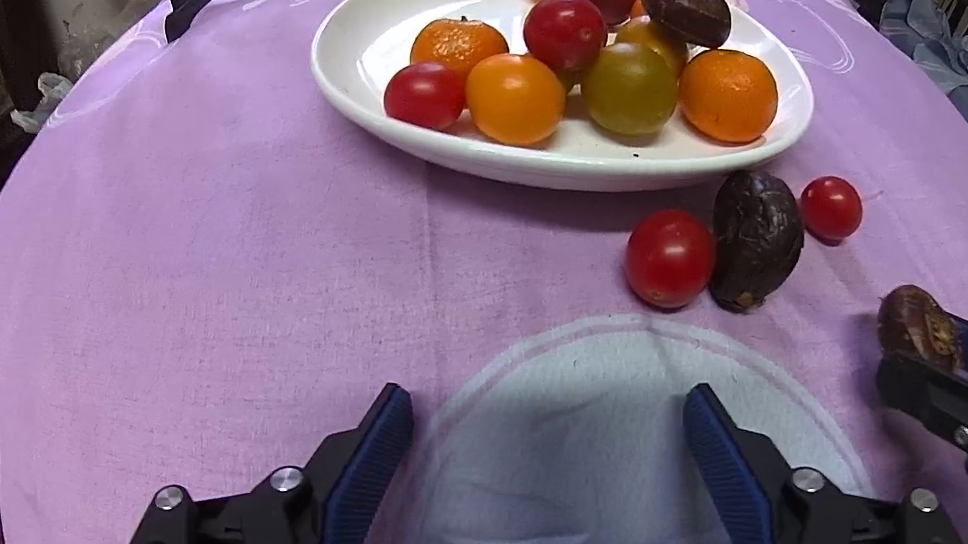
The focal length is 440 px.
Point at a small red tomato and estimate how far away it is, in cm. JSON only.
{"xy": [670, 254], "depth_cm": 12.7}
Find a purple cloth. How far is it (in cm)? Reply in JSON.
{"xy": [207, 267], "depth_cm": 13.6}
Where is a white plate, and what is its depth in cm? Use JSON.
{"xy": [363, 40], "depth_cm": 19.9}
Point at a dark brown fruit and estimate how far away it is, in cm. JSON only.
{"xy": [758, 228], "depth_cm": 12.7}
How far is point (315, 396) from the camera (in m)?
0.118
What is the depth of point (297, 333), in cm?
12.8
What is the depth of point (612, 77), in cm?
15.4
